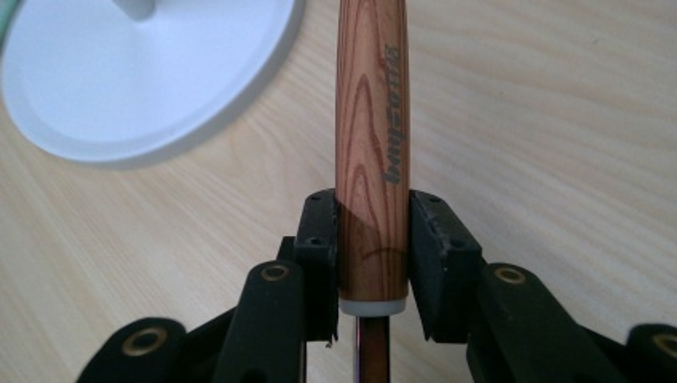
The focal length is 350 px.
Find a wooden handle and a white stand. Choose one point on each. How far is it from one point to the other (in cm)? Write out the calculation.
Wooden handle: at (372, 75), depth ≈ 8.8 cm
White stand: at (123, 78), depth ≈ 20.7 cm
Offset across the image ≈ 14.3 cm
Depth offset = 20.7 - 8.8 = 11.9 cm
Distance = √(offset across the image² + depth offset²) = √(14.3² + 11.9²) = 18.6 cm
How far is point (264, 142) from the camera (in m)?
0.185
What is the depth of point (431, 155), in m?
0.164
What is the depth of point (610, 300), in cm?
13.0
